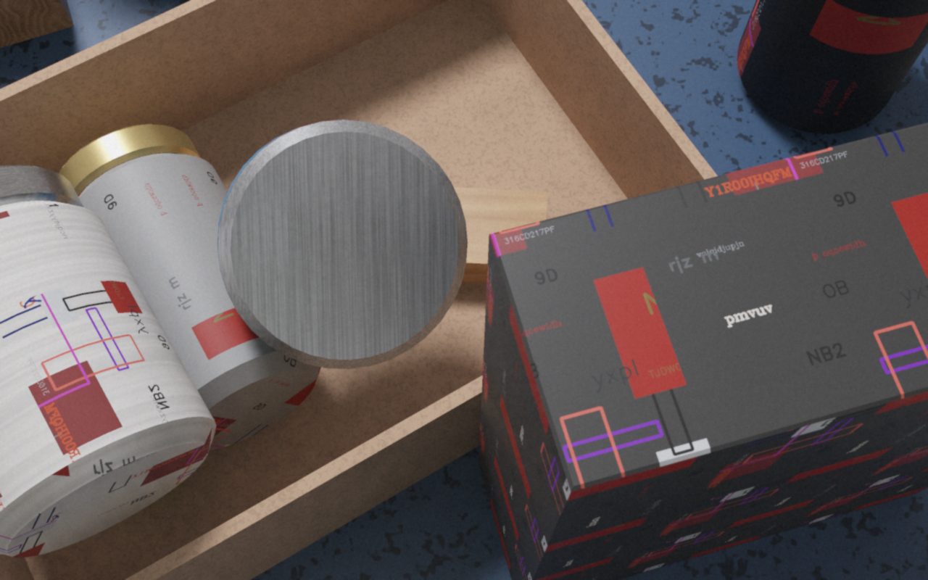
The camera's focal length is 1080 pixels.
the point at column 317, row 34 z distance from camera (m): 0.49
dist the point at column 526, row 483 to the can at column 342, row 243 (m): 0.12
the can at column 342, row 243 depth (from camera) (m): 0.36
